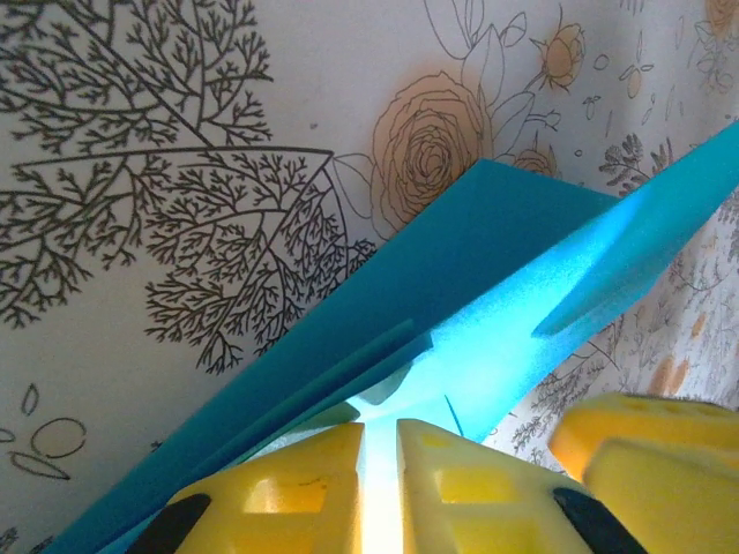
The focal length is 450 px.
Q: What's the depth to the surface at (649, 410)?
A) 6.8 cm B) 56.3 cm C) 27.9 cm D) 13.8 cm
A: D
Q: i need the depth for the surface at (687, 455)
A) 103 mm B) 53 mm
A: A
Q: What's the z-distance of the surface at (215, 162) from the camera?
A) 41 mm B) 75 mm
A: B
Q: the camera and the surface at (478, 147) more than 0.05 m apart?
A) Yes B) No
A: A
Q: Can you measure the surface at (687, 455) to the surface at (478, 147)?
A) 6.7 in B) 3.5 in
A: B
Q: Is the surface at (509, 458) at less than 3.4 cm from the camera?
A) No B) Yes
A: A
